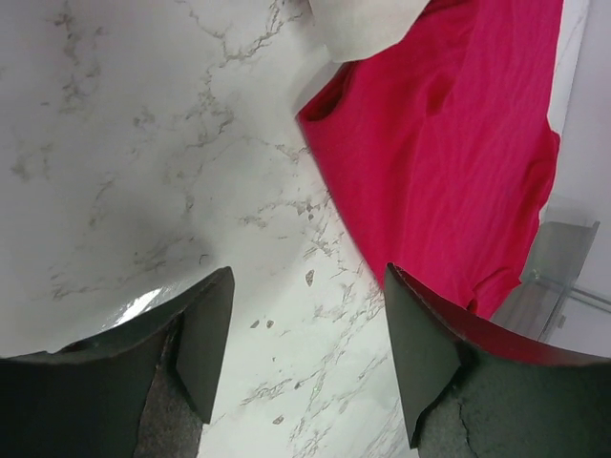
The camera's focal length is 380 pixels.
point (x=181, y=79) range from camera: 119 mm
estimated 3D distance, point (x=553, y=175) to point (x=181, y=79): 553 mm
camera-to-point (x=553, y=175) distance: 518 mm
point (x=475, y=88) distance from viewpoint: 275 mm
